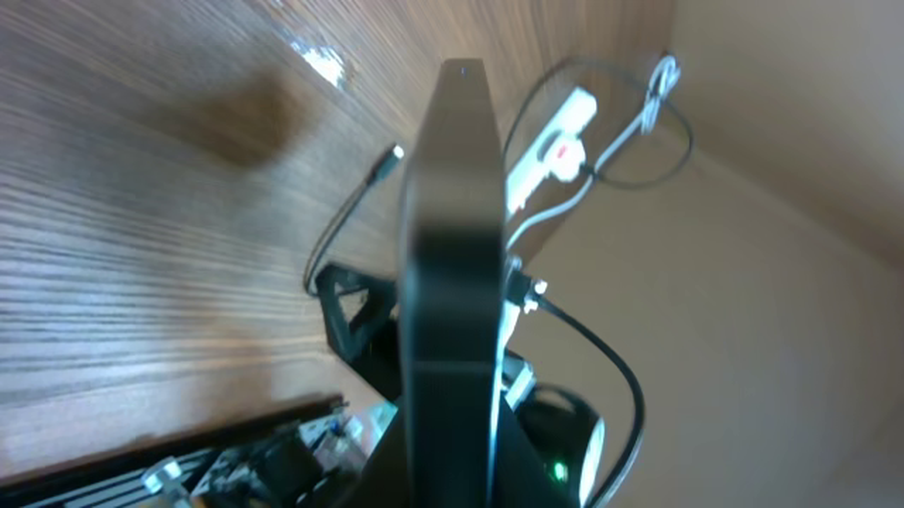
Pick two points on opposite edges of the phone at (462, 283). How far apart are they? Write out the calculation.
Real size ≈ 1.2 cm
Endpoints: (400, 282), (503, 284)
Size in the image = √((503 − 400)² + (284 − 282)²) = 103 px
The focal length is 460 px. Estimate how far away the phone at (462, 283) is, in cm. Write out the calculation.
Distance = focal length × real size / size in the image = 460 × 1.2 / 103 = 5.4 cm
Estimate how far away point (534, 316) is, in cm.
97.7
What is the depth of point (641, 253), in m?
0.93
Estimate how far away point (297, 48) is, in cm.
25.0
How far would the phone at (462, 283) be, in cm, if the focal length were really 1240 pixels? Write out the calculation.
Distance = focal length × real size / size in the image = 1240 × 1.2 / 103 = 14.4 cm
